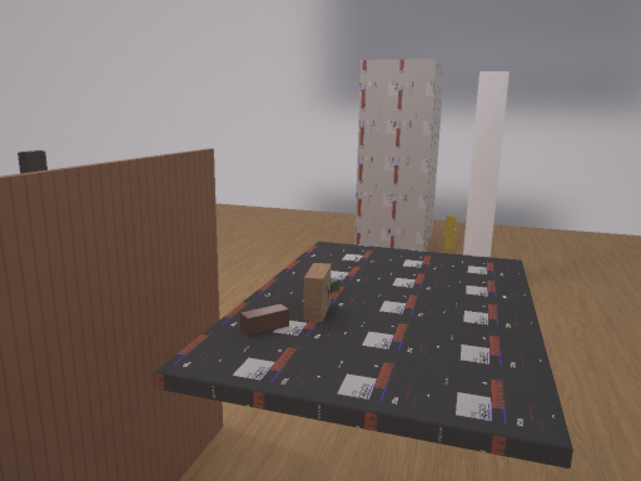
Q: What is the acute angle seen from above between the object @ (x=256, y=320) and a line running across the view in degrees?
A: 34
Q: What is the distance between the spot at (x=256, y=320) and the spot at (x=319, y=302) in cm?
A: 13
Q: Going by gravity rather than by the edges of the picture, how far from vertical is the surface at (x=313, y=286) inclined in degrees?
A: 0
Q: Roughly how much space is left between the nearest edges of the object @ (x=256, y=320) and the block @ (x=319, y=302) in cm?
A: 4
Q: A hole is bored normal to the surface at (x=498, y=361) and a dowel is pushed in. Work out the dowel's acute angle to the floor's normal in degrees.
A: 0
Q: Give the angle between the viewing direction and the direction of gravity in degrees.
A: 76
